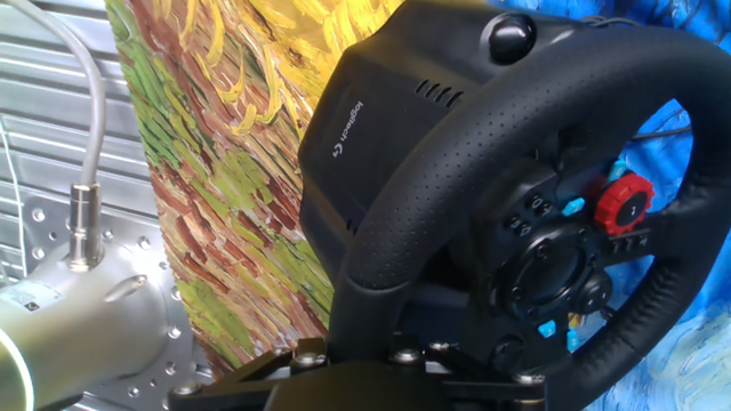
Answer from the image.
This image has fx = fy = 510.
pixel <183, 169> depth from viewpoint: 52.4 cm
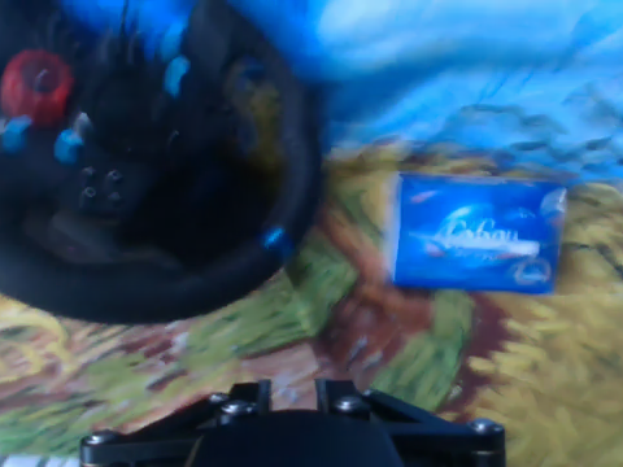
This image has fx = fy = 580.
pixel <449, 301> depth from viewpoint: 49.5 cm
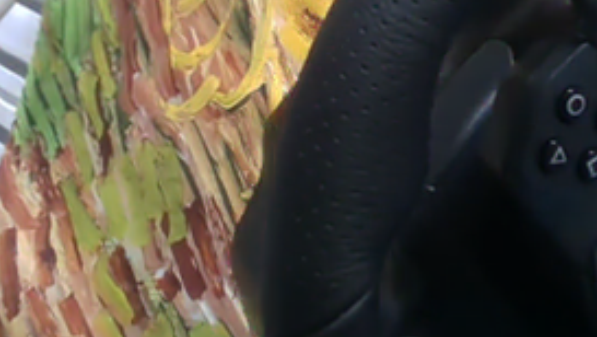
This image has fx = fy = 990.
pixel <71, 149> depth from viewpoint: 58.1 cm
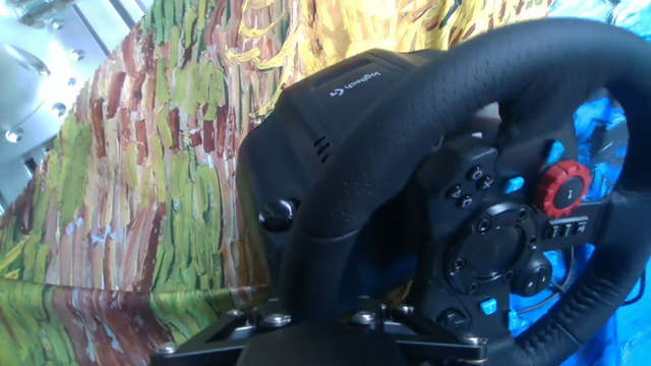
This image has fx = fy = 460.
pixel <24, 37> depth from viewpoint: 41.8 cm
